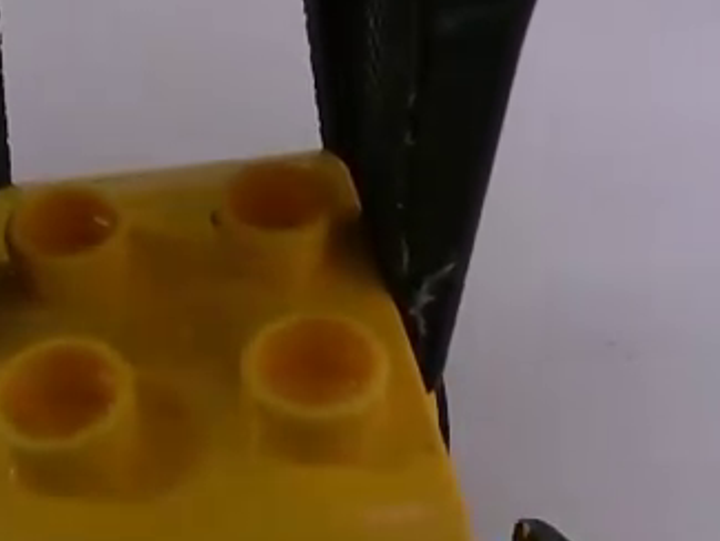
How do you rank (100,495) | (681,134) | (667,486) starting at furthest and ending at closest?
1. (681,134)
2. (667,486)
3. (100,495)

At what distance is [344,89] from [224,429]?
3.6 centimetres

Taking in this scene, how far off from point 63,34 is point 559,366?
0.138m

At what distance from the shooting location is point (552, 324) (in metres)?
0.150

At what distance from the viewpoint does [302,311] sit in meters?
0.067

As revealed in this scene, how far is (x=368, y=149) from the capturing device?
6.7 centimetres

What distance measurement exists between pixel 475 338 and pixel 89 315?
9.1 centimetres

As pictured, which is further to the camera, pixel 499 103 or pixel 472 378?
pixel 472 378

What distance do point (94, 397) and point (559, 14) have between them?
0.199 meters

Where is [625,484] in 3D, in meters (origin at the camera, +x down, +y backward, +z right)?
(0.030, -0.129, 0.037)

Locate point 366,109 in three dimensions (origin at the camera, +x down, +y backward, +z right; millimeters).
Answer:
(-12, -67, 0)

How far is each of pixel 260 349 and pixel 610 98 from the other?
0.530 ft

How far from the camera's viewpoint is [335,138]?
82 mm

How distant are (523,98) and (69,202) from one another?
5.77 inches

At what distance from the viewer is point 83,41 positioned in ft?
0.655

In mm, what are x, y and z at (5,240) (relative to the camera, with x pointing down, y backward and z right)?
(-2, -67, -29)

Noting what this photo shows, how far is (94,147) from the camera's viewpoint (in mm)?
171

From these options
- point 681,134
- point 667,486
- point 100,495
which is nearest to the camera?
point 100,495

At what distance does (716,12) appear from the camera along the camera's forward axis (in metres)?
0.238

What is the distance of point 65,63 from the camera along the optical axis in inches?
7.59

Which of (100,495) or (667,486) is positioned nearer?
(100,495)

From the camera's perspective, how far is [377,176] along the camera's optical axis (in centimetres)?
6.7
